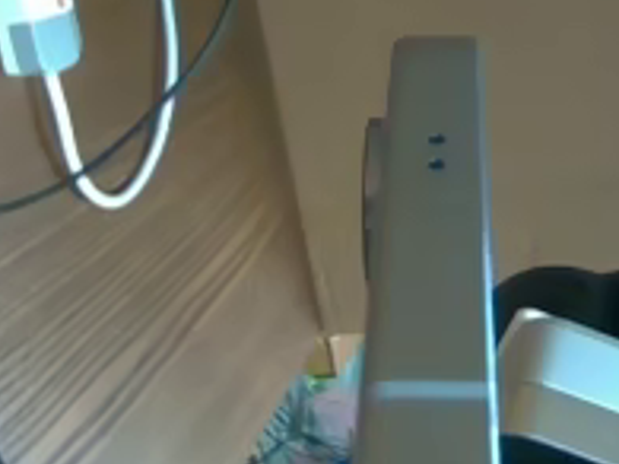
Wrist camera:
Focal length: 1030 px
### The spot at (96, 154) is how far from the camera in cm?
69.5 centimeters

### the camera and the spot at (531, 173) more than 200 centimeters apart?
No

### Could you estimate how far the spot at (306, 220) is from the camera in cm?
106.9 centimeters

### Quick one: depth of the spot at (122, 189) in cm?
72.4 centimeters

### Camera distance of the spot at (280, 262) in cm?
99.9 centimeters

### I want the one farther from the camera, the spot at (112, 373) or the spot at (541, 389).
The spot at (112, 373)

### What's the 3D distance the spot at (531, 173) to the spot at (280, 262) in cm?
25.6 centimeters

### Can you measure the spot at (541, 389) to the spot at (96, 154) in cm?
55.9 centimeters

